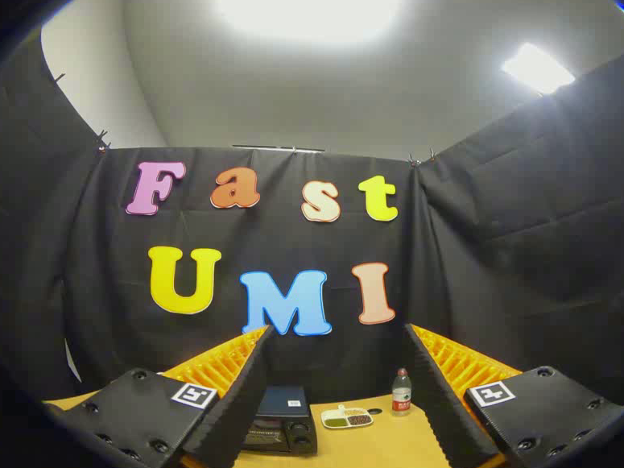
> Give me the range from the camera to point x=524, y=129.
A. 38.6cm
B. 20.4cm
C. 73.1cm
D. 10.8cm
C
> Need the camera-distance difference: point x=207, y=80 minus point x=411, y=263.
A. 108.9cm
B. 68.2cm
A
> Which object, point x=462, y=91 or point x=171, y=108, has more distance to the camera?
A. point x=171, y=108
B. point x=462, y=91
A
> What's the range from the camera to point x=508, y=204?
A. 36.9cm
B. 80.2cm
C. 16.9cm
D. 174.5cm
B
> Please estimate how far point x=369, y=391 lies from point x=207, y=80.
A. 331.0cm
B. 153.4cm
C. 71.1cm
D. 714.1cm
A
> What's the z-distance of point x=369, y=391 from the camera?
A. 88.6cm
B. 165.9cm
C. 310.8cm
A
